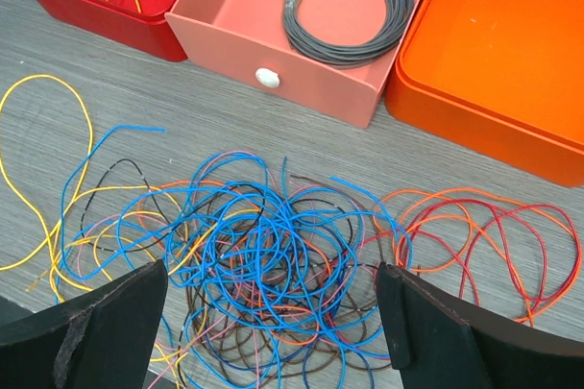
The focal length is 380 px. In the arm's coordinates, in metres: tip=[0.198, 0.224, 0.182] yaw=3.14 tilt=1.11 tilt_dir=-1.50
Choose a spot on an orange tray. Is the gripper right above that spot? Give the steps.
Orange tray: pixel (489, 71)
Going straight down, the gripper lands at: (301, 296)
Offset right in the picture ≈ 0.167 m
Offset up in the picture ≈ 0.195 m
Picture right, in the arm's axes = (cos(yaw), sin(yaw)) = (cos(3.14), sin(3.14)) = (-1.000, 0.002)
Picture up, in the arm's axes = (-sin(yaw), cos(yaw)) = (-0.002, -1.000)
Move = offset right × picture right + offset up × picture up = 0.167 × (-1.000, 0.002) + 0.195 × (-0.002, -1.000) = (-0.167, -0.195) m
Goal = tip + move = (0.198, 0.224) + (-0.167, -0.195) = (0.031, 0.029) m
Distance to move = √((-0.167)² + (-0.195)²) = 0.257 m
Lined up (within 0.02 m)? 0.257 ≥ 0.02, so no
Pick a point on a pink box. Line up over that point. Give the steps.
Pink box: pixel (232, 37)
Going straight down, the gripper lands at: (301, 296)
Offset right in the picture ≈ -0.046 m
Offset up in the picture ≈ 0.194 m
Picture right, in the arm's axes = (cos(yaw), sin(yaw)) = (cos(3.14), sin(3.14)) = (-1.000, 0.002)
Picture up, in the arm's axes = (-sin(yaw), cos(yaw)) = (-0.002, -1.000)
Move = offset right × picture right + offset up × picture up = -0.046 × (-1.000, 0.002) + 0.194 × (-0.002, -1.000) = (0.046, -0.194) m
Goal = tip + move = (0.198, 0.224) + (0.046, -0.194) = (0.244, 0.030) m
Distance to move = √(0.046² + (-0.194)²) = 0.199 m
Lined up already (within 0.02 m)? 0.199 ≥ 0.02, so no
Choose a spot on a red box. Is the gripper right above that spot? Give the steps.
Red box: pixel (145, 31)
Going straight down, the gripper lands at: (301, 296)
Offset right in the picture ≈ -0.132 m
Offset up in the picture ≈ 0.229 m
Picture right, in the arm's axes = (cos(yaw), sin(yaw)) = (cos(3.14), sin(3.14)) = (-1.000, 0.002)
Picture up, in the arm's axes = (-sin(yaw), cos(yaw)) = (-0.002, -1.000)
Move = offset right × picture right + offset up × picture up = -0.132 × (-1.000, 0.002) + 0.229 × (-0.002, -1.000) = (0.132, -0.229) m
Goal = tip + move = (0.198, 0.224) + (0.132, -0.229) = (0.330, -0.005) m
Distance to move = √(0.132² + (-0.229)²) = 0.264 m
Lined up (within 0.02 m)? 0.264 ≥ 0.02, so no
